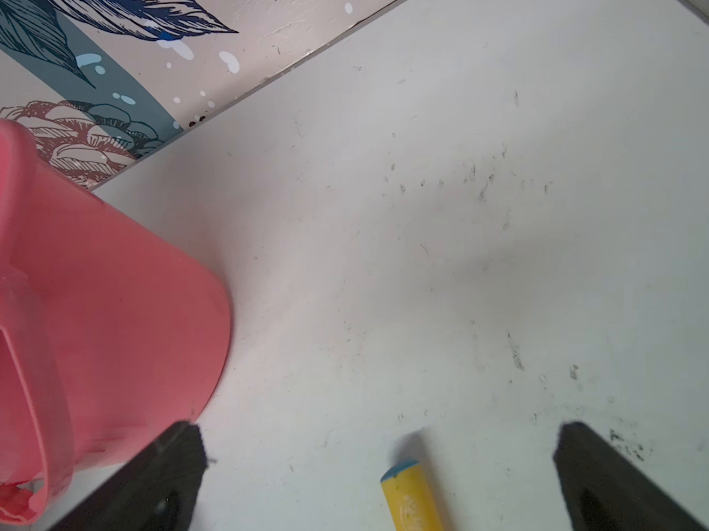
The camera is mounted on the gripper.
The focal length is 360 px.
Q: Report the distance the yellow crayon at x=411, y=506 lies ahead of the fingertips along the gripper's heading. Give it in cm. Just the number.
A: 5
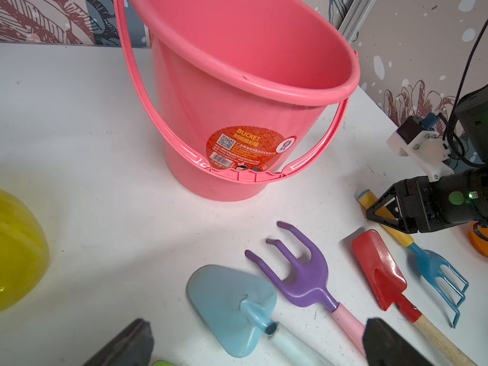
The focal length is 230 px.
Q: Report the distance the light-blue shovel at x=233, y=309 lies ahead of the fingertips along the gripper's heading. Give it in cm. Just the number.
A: 9
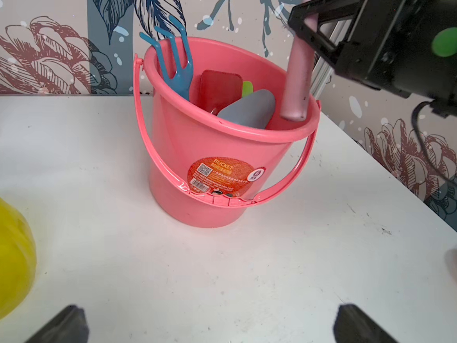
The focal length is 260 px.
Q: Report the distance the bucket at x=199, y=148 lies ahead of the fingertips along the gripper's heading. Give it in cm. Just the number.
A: 17
